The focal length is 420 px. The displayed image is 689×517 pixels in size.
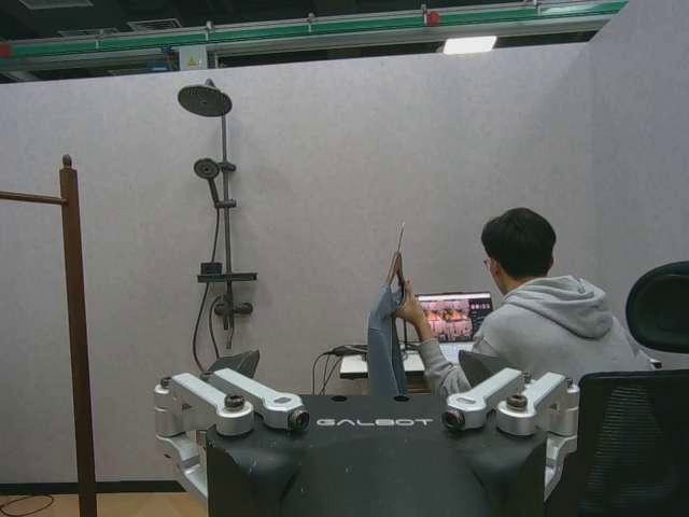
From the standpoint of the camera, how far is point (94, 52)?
3931mm

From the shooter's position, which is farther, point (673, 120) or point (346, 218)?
point (346, 218)

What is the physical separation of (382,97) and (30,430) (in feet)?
8.342

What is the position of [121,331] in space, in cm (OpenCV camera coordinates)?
(-114.6, 36.6, 219.2)

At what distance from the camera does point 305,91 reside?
7.000 ft

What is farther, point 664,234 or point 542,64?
point 542,64

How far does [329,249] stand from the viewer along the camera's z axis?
6.986 ft

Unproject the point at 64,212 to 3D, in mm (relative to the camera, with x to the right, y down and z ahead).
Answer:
(-892, -157, 1350)

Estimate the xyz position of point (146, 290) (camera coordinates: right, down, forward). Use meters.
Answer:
(-1.005, 0.151, 2.184)

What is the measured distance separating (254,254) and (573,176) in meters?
1.633

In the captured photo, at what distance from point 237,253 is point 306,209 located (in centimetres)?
41.9

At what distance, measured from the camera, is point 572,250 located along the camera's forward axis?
2.061 meters

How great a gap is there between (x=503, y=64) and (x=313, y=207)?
1180 millimetres

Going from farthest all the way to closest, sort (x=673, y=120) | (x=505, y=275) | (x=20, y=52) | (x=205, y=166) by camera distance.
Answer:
1. (x=20, y=52)
2. (x=205, y=166)
3. (x=673, y=120)
4. (x=505, y=275)

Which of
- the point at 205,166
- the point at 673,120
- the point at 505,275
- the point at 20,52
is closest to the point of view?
the point at 505,275

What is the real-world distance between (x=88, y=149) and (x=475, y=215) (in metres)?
2.031

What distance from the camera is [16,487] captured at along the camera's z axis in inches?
87.01

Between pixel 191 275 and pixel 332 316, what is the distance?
75.8 cm

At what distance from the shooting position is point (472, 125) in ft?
6.845

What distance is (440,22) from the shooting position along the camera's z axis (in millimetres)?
3719

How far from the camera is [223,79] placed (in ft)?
7.065

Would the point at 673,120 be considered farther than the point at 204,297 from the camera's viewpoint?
No

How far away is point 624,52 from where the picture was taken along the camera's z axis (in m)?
1.783
